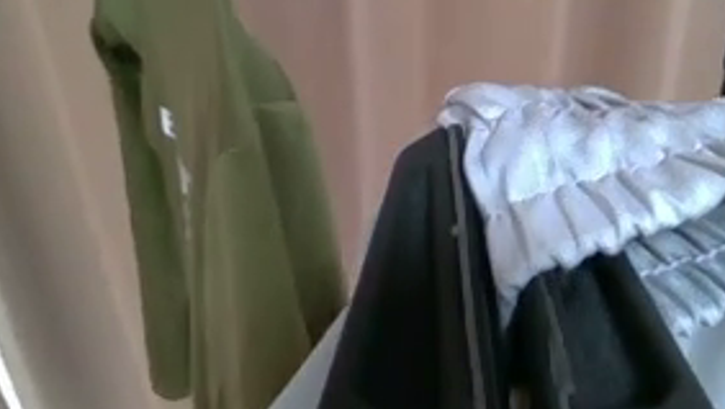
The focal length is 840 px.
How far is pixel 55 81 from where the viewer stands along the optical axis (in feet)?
2.126

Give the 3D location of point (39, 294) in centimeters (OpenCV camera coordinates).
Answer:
(-27.5, 7.7, 73.3)

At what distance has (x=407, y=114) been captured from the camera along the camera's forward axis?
777 millimetres

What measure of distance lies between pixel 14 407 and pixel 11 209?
0.210 meters

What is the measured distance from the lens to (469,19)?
2.437ft

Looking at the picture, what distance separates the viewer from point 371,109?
0.756m

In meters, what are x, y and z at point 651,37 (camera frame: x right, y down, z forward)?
(0.296, -0.171, 0.831)

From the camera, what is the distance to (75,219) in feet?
2.345

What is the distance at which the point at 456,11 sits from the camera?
28.90 inches

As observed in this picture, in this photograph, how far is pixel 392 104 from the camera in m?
0.763

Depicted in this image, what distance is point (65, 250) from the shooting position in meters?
0.725

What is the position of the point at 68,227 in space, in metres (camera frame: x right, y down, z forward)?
(-0.245, 0.019, 0.715)

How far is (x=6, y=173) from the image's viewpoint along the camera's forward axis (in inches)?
26.08
